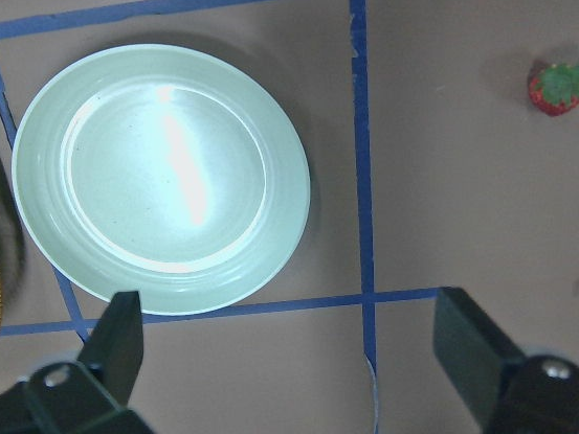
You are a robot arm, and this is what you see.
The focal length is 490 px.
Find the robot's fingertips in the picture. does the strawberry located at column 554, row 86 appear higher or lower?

higher

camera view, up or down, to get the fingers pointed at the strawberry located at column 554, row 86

up

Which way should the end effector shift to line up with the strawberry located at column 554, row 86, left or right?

right

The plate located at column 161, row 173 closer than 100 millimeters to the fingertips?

nope

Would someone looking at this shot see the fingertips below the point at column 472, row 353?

nope

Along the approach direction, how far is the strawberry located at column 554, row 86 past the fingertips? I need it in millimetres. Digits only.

152

